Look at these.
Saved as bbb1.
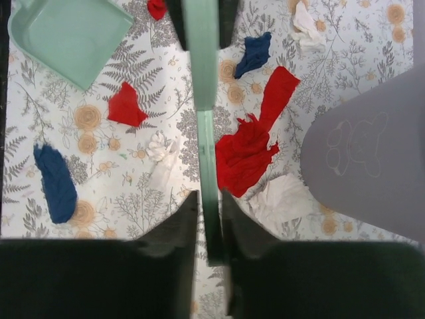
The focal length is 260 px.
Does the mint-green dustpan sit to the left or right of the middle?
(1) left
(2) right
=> (1) left
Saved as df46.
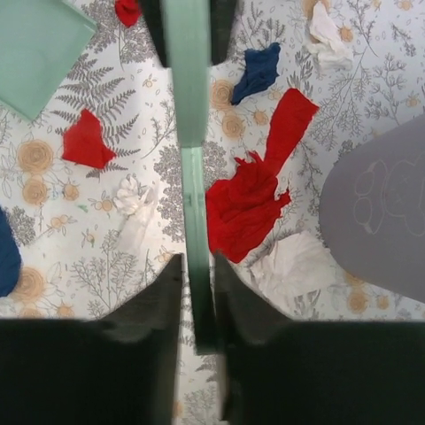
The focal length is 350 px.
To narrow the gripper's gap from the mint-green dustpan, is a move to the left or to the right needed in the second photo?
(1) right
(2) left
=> (2) left
